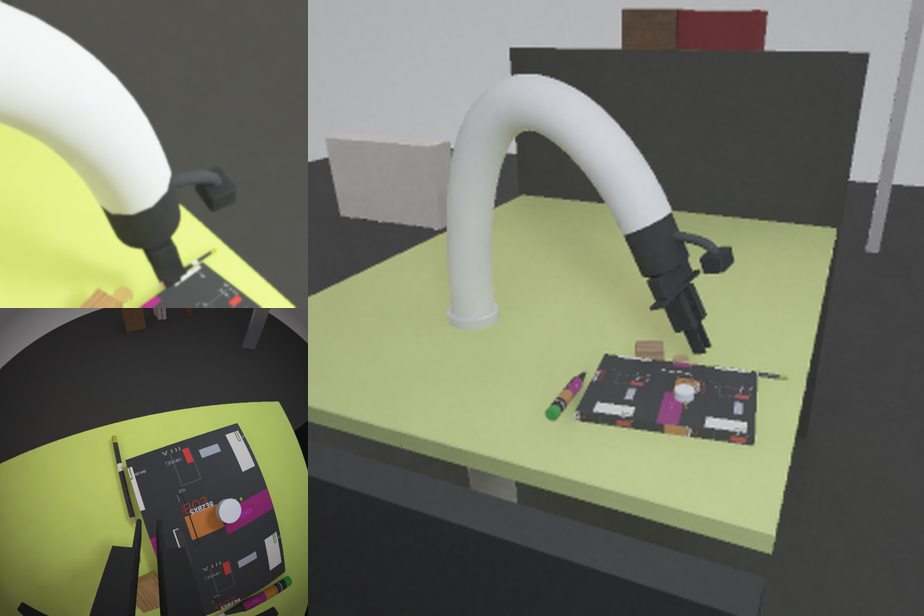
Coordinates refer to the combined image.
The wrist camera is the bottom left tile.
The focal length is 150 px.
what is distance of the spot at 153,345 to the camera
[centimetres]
124.8 cm
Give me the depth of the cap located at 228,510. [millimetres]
138 mm
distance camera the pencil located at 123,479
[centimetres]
17.8 cm
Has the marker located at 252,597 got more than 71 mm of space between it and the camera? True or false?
true
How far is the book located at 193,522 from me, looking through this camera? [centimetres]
15.0 cm
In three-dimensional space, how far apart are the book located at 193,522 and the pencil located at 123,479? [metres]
0.096 m
